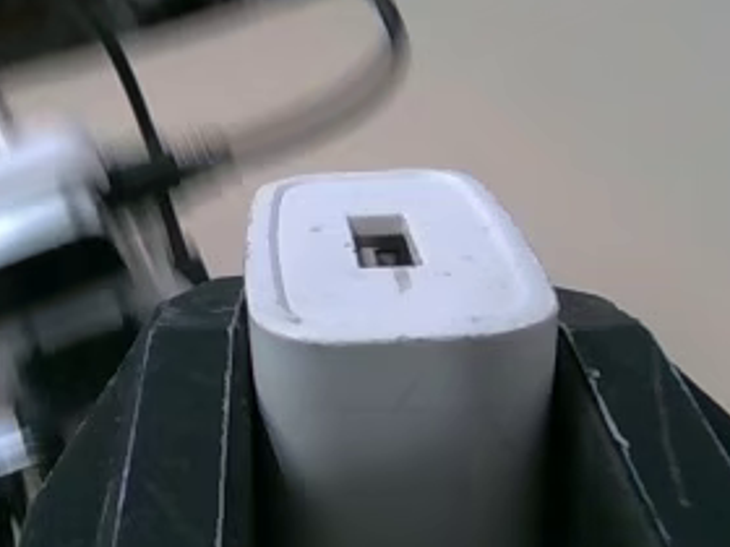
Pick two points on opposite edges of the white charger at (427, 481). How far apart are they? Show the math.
Actual span ≈ 1.9 cm
Opposite edges: (269, 481), (543, 481)
Span in the image = 543 - 269 = 274 px
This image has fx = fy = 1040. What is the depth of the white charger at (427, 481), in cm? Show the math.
Distance = focal length × actual span / span in the image = 1040 × 1.9 / 274 = 7.2 cm
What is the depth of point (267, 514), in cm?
7.2
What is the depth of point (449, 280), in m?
0.074
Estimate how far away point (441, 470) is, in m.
0.069
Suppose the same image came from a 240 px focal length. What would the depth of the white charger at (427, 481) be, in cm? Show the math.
Distance = focal length × actual span / span in the image = 240 × 1.9 / 274 = 1.7 cm
